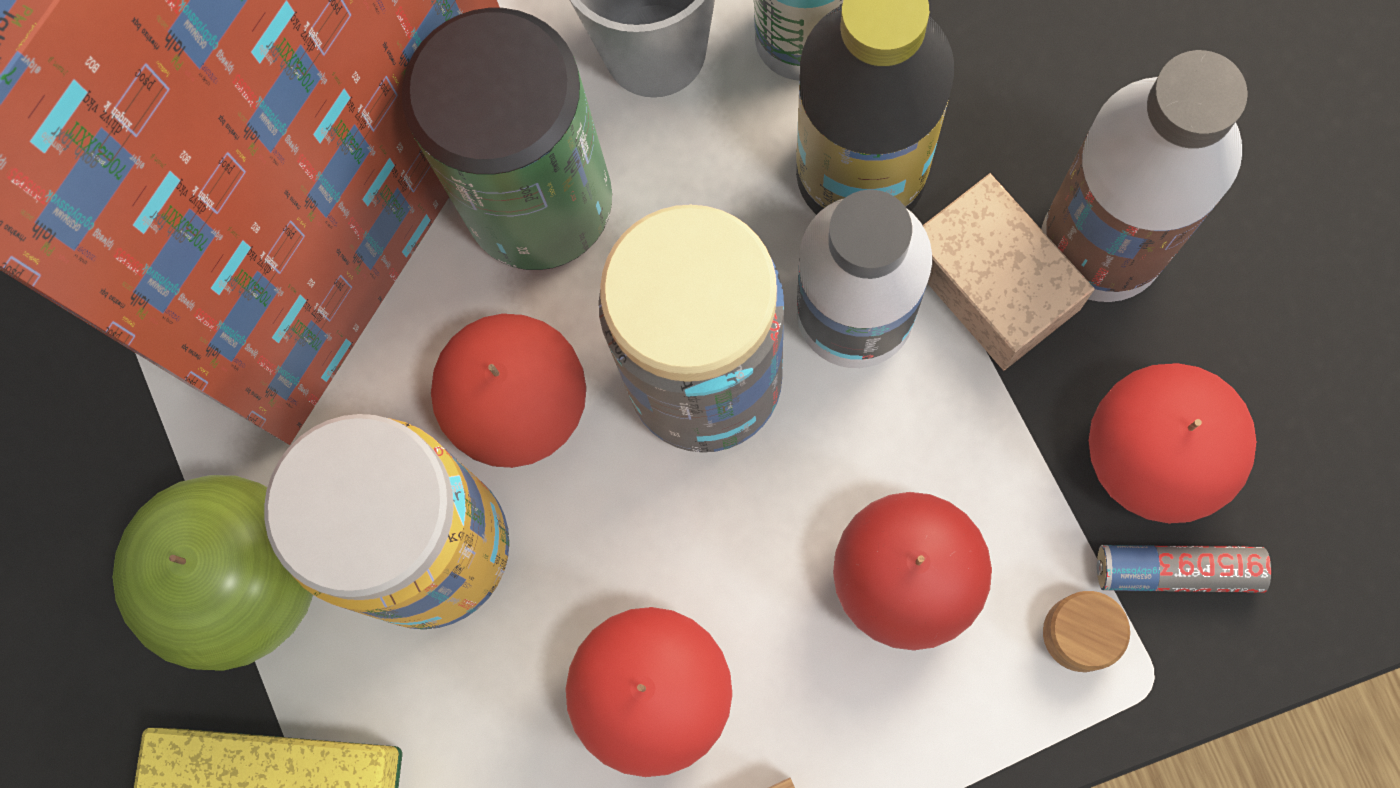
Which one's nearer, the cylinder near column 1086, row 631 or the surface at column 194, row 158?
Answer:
surface at column 194, row 158
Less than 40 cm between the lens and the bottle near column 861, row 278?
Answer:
no
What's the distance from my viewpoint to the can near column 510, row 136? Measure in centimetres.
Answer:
54.5
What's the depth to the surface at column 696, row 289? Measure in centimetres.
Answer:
51.5
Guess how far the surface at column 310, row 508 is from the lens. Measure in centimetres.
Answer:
52.1
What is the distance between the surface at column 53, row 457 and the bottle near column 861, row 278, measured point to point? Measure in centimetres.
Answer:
36.0
